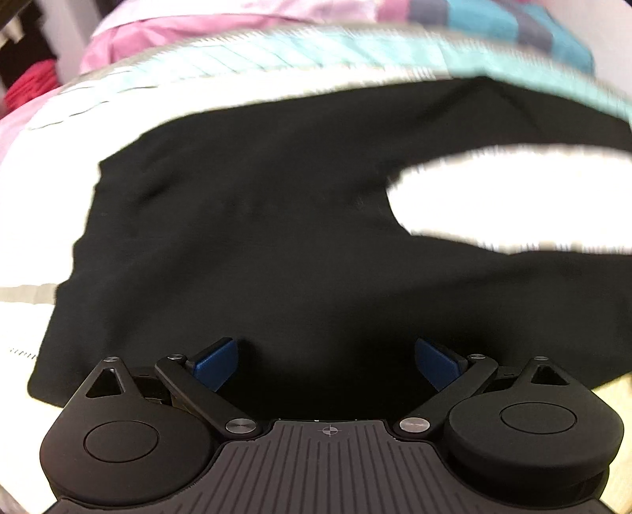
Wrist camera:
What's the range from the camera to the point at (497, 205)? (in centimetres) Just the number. 21.0
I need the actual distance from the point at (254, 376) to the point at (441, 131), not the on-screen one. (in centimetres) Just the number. 24.9
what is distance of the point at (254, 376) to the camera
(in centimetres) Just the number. 15.0
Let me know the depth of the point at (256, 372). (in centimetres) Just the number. 15.1
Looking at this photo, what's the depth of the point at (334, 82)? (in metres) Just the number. 0.290
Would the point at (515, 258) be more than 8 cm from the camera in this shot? yep
